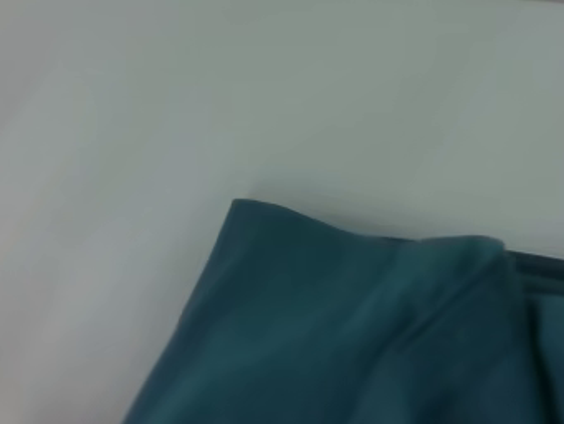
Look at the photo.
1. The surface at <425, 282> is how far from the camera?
The surface at <425, 282> sits about 40.9cm away.
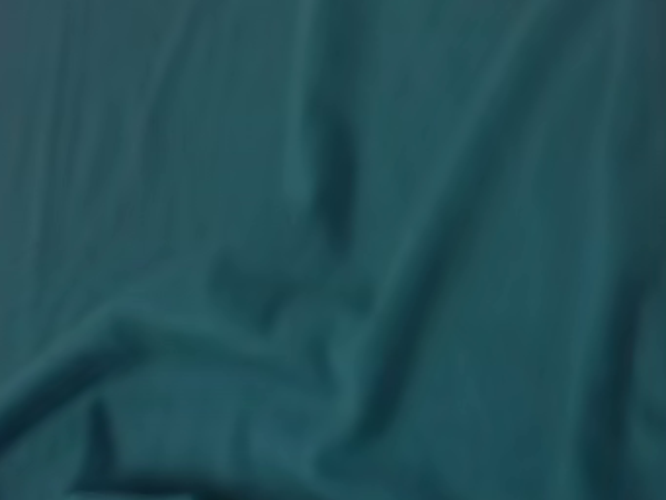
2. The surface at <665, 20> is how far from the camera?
The surface at <665, 20> sits about 32.9cm away.
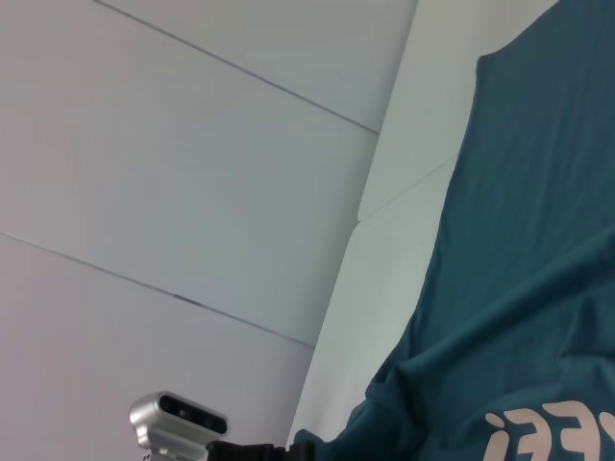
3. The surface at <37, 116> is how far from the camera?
The surface at <37, 116> sits about 89.3cm away.
